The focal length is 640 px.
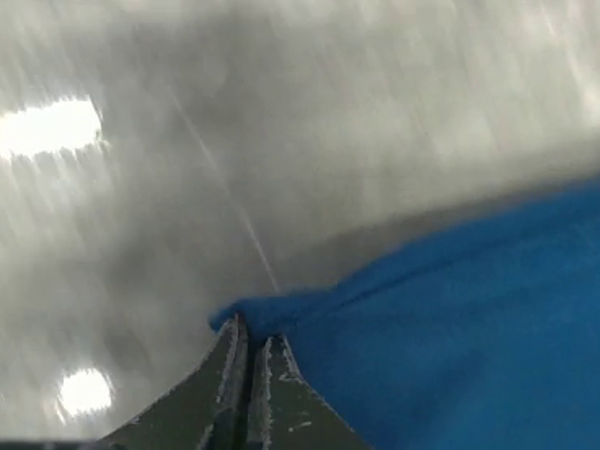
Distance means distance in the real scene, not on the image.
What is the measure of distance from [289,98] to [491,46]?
58mm

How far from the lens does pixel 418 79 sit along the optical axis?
0.176 meters

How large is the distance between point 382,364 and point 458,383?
0.99 inches

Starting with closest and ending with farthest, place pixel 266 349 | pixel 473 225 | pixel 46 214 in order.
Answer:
pixel 266 349 → pixel 46 214 → pixel 473 225

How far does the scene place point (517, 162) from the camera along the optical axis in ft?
0.610

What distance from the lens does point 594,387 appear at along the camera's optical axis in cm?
19.9

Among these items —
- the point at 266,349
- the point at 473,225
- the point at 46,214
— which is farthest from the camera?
the point at 473,225

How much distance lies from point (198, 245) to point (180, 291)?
0.013 m

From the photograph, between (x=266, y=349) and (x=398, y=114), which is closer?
(x=266, y=349)

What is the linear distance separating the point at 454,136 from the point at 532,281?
0.159ft

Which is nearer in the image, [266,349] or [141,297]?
[266,349]

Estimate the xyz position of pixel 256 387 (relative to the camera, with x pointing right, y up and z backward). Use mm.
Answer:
(-7, -26, -100)

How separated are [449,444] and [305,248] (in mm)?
74

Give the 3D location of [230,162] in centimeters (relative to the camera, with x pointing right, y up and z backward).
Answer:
(-1.8, 1.6, -16.9)

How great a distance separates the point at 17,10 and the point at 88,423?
108mm

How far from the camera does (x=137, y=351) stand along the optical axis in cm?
17.1

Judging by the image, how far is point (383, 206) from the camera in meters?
0.179

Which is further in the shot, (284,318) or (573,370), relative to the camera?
(573,370)

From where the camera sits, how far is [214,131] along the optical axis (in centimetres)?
16.7

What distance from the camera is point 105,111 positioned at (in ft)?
0.527

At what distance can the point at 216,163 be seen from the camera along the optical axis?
0.168 m

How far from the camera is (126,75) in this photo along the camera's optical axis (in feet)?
0.526

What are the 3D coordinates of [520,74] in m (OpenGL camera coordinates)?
(0.062, 0.042, -0.182)
